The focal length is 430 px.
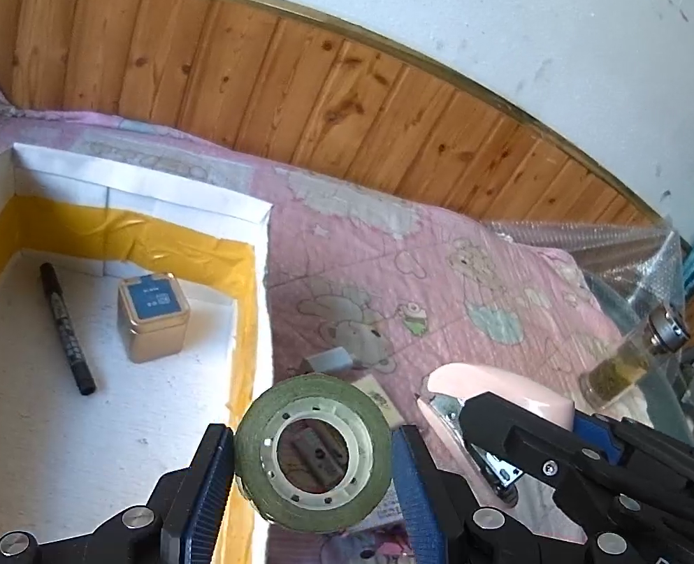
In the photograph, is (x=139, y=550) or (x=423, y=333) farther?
(x=423, y=333)

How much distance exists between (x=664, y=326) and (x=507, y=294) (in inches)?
10.31

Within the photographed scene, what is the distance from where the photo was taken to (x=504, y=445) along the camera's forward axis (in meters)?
0.131

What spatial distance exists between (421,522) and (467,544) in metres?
0.015

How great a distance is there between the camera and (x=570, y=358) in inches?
24.25

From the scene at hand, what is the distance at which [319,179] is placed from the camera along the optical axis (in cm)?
63.8

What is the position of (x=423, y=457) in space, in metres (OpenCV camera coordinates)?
(0.020, 0.044, 0.101)

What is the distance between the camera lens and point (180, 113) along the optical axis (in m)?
0.556

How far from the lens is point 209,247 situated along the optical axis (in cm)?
33.5

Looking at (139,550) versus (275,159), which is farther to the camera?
(275,159)

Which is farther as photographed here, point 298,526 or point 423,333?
point 423,333

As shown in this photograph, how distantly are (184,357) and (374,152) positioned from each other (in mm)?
459

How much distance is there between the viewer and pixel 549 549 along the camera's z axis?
0.068 metres

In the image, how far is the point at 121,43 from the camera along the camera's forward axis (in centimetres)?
45.9

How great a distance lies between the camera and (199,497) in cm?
8.1

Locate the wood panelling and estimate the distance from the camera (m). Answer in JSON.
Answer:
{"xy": [316, 84], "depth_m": 0.567}

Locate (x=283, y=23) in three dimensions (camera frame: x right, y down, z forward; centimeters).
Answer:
(-7.6, -34.5, 49.3)

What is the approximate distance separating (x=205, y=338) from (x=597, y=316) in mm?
744
